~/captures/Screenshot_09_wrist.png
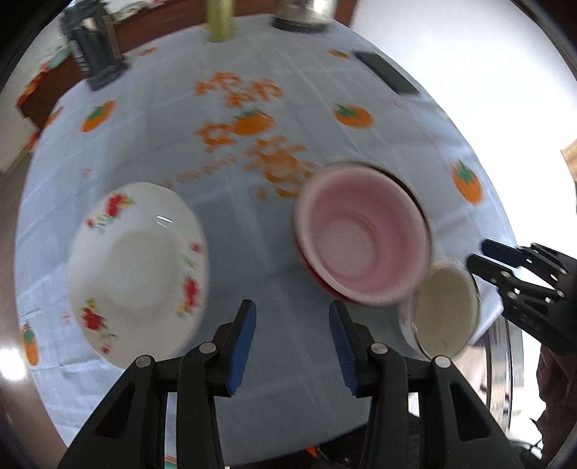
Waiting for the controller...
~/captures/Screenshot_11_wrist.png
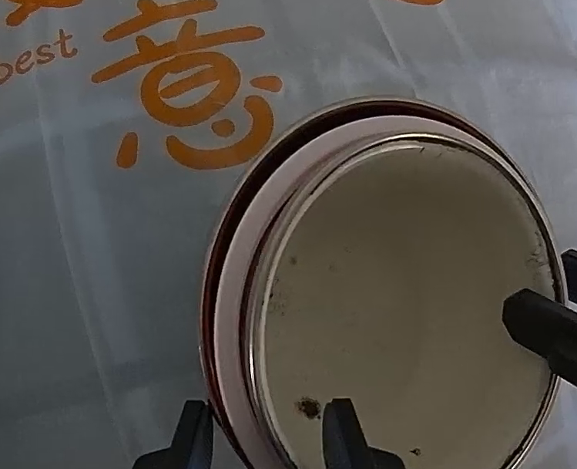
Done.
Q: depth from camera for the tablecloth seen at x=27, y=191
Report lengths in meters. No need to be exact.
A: 0.17
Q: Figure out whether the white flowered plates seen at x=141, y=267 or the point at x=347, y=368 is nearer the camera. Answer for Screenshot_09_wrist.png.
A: point at x=347, y=368
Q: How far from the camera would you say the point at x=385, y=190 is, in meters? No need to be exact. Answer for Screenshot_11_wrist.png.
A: 0.14
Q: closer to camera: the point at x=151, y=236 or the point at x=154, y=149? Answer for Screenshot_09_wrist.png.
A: point at x=151, y=236
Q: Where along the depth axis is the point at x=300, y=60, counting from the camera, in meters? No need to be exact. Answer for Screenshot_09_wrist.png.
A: 0.31
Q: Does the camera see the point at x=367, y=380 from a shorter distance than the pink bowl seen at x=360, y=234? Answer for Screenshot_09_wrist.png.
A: yes
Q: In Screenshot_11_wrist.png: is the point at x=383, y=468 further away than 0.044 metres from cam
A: yes
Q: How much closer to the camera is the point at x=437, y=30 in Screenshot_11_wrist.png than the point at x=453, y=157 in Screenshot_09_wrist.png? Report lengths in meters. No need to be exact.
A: 0.05
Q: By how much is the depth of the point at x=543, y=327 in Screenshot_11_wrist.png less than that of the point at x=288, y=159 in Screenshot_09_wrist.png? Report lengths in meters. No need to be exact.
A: 0.12
